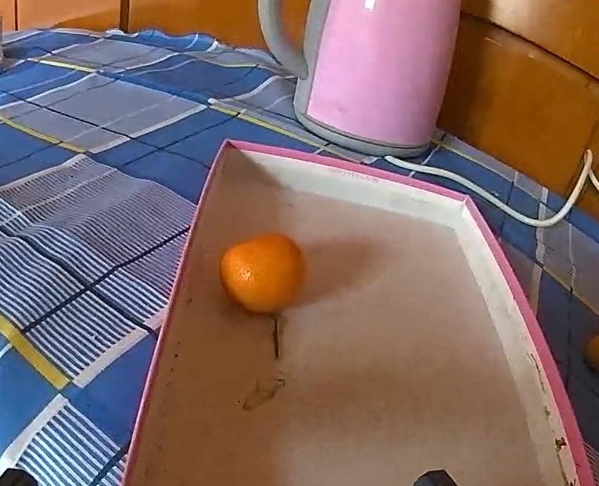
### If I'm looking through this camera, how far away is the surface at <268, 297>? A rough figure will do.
Somewhere near 21 centimeters.

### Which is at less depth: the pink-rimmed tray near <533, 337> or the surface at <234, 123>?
It looks like the pink-rimmed tray near <533, 337> is nearer.

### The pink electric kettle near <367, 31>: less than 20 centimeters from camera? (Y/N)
N

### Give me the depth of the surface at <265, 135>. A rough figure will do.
Close to 43 centimeters.

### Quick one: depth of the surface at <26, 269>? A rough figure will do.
It's roughly 22 centimeters from the lens.

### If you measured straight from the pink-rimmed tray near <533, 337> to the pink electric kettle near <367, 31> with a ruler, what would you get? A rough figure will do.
About 29 centimeters, straight-line.

